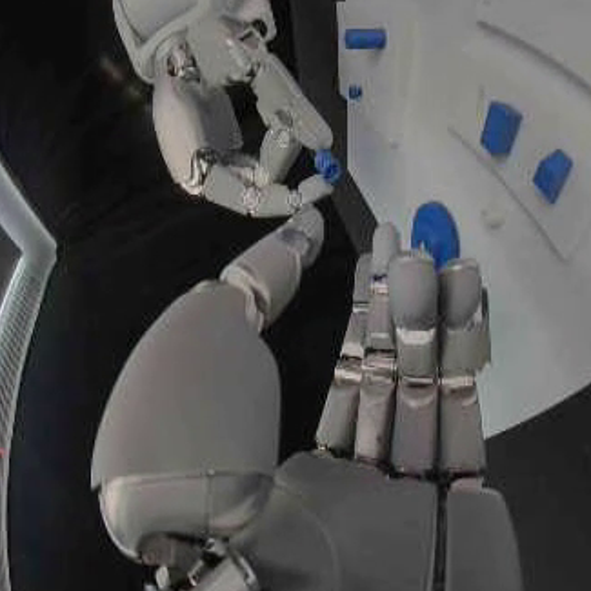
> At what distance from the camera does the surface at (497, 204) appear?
125 millimeters
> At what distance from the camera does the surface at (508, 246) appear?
123 millimeters
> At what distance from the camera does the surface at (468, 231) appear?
161 millimeters
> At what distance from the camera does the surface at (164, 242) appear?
1087 millimeters
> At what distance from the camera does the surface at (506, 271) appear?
129 millimeters
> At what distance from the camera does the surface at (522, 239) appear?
110 millimeters
